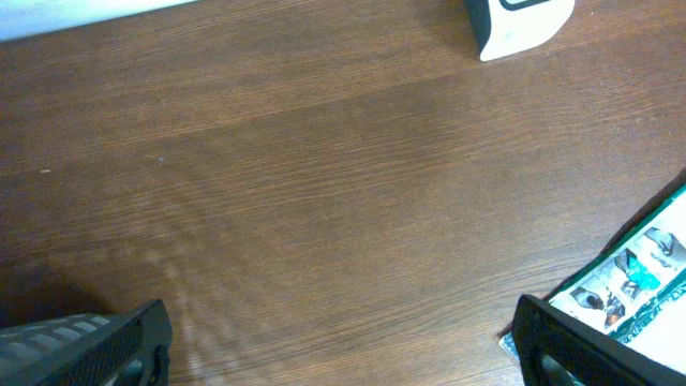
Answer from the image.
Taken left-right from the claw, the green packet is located 31 cm to the right.
